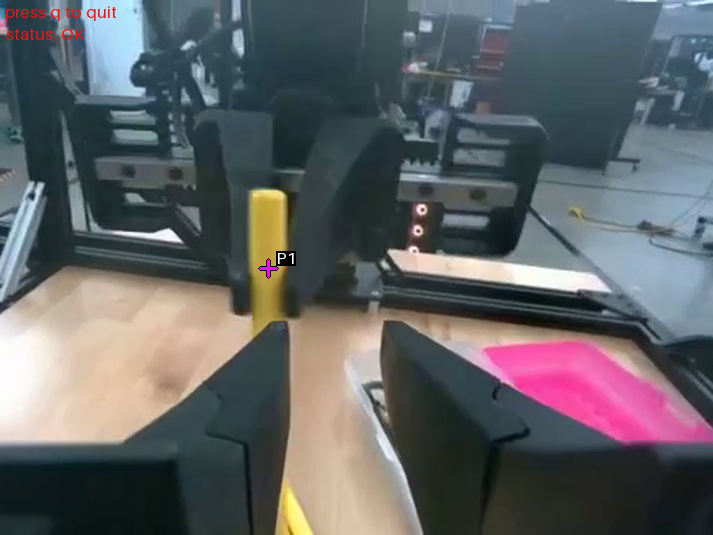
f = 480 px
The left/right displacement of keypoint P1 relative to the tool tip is 18mm to the left.
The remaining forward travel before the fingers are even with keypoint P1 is 21mm.
